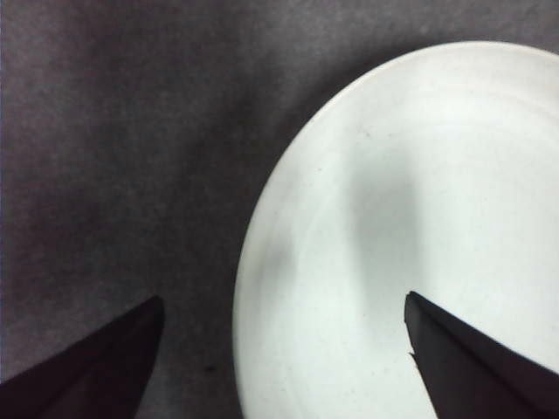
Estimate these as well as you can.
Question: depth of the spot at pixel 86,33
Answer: 5.9 in.

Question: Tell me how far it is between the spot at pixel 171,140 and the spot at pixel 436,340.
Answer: 4.5 in.

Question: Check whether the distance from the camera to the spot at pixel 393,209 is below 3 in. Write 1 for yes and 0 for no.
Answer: 0

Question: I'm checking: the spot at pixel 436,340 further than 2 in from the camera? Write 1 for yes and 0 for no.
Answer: 1

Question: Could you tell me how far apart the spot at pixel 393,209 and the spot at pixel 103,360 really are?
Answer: 4.6 in.

